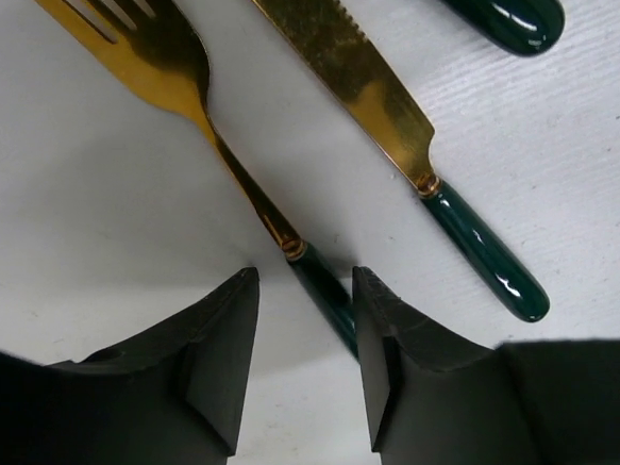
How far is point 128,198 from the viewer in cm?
12.7

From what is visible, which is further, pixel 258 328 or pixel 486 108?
pixel 258 328

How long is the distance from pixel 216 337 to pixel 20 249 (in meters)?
0.09

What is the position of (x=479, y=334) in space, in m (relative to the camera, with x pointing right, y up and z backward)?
(0.075, -0.045, -0.182)

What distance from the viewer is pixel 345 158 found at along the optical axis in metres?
0.12

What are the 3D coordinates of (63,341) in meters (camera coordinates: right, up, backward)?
(-0.097, -0.043, -0.165)

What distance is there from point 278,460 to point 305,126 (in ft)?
0.68

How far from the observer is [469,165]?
5.03 inches

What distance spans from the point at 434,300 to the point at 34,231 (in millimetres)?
143

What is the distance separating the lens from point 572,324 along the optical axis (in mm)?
182

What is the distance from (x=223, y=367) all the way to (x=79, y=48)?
8.3 cm

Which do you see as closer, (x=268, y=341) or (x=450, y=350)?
(x=450, y=350)

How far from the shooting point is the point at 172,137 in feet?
0.38

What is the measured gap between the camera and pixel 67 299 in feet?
0.50

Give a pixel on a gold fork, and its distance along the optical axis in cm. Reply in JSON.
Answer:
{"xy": [156, 53], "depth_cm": 10.0}

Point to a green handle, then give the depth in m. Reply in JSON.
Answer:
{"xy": [486, 247], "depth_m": 0.140}

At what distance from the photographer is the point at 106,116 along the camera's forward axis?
111 mm

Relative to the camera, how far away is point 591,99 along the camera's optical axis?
0.12m

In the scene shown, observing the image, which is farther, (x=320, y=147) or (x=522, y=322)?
(x=522, y=322)
